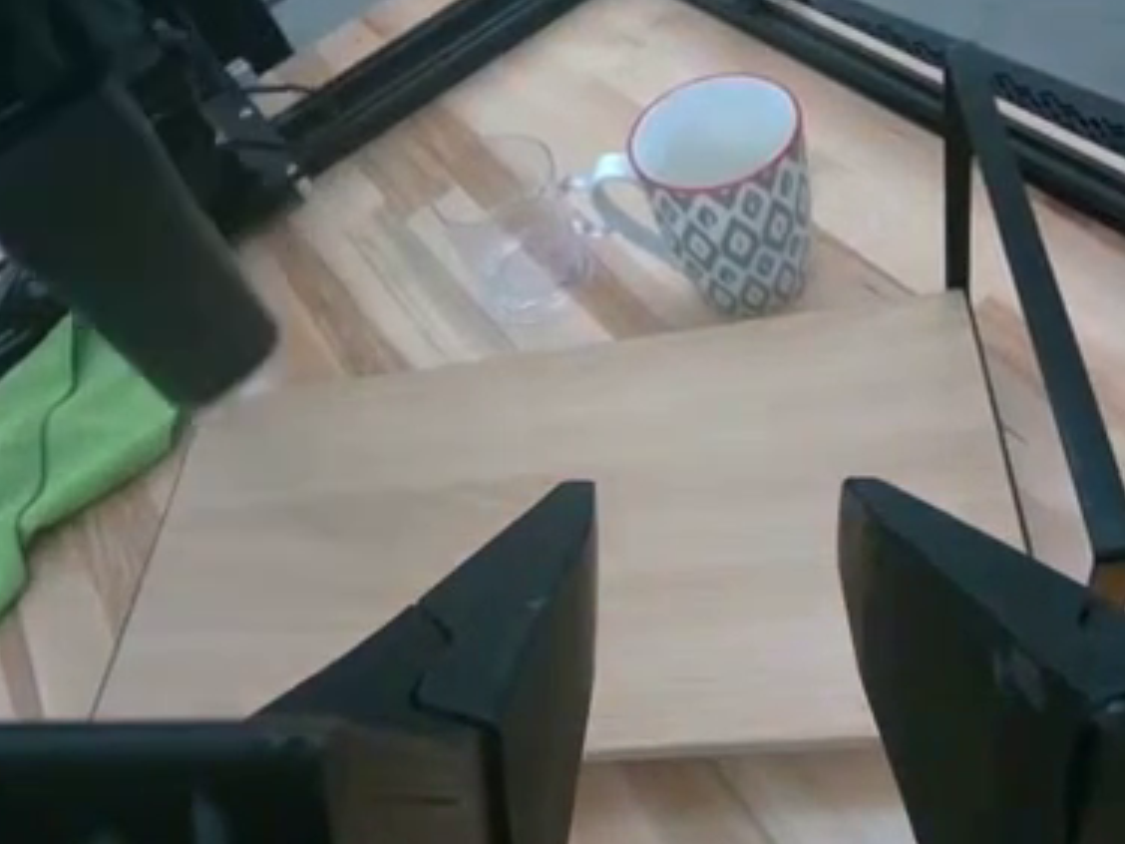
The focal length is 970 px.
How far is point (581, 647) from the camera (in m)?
0.09
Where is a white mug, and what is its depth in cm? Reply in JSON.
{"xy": [719, 157], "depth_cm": 46.4}
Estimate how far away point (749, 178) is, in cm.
44.1
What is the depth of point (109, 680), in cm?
44.0
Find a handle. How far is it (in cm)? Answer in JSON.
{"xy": [626, 222], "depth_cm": 52.3}
